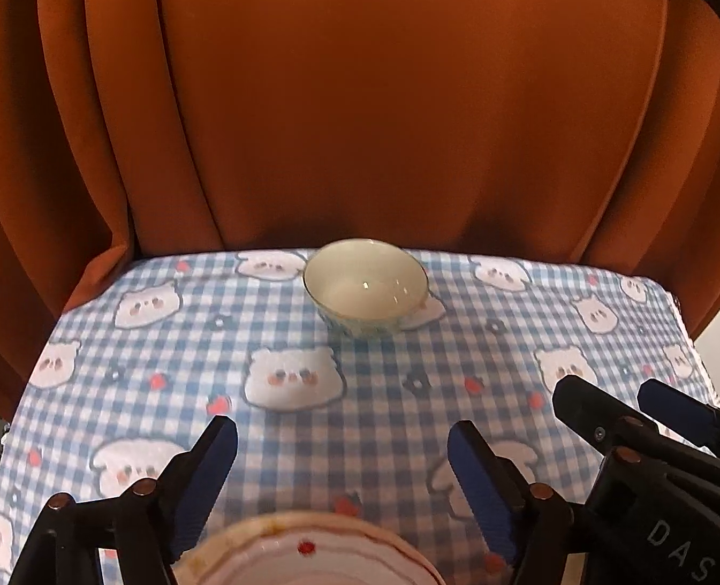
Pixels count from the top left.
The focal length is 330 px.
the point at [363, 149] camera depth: 0.369 metres
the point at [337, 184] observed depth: 0.405 metres
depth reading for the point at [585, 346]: 0.389 metres
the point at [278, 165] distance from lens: 0.375 metres
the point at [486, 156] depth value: 0.377 metres
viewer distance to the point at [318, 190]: 0.410 metres
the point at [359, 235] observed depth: 0.470 metres
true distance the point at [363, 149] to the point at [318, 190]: 0.080 metres
